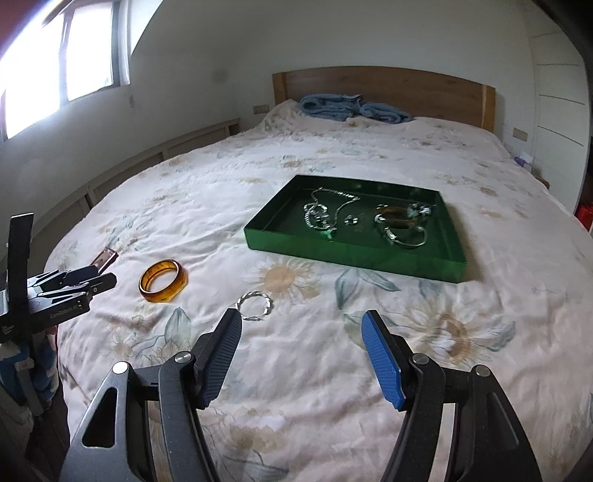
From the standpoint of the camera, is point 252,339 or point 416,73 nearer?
point 252,339

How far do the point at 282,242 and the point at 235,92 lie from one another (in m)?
2.24

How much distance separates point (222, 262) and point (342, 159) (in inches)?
19.69

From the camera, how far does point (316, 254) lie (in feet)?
0.95

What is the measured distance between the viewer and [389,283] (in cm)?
25.0

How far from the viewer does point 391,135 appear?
1.03m

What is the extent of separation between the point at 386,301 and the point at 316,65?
6.512 ft

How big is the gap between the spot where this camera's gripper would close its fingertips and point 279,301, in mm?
119

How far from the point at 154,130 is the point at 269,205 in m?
1.48

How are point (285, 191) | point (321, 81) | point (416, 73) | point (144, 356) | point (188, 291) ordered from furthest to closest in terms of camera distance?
point (321, 81), point (416, 73), point (285, 191), point (188, 291), point (144, 356)

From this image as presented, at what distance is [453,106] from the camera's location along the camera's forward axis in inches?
45.95

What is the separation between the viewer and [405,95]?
1.29m

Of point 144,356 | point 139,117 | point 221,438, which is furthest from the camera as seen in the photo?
point 139,117

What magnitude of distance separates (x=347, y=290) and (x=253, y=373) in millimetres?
133

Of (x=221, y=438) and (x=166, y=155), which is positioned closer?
(x=221, y=438)

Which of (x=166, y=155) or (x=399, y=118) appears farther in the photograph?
(x=166, y=155)

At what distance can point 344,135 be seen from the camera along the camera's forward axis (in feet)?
3.37

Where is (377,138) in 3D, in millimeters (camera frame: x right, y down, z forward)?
(358, -546, 951)

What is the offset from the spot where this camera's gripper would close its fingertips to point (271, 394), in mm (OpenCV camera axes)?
(-26, 82, 35)

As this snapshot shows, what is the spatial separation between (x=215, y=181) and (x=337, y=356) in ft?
1.88

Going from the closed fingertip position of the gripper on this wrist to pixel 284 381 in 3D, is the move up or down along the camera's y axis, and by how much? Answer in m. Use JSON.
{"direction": "down", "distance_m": 0.073}

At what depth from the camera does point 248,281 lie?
0.27 m

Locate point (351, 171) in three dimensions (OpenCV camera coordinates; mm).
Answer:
(127, -208, 555)

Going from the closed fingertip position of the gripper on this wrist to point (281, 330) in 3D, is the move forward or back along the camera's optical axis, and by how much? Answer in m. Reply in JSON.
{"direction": "forward", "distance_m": 0.085}

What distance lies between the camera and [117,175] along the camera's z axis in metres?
1.03

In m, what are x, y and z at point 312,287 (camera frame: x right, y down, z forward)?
(0.012, 0.039, 0.257)

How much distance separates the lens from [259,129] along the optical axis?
132.2cm
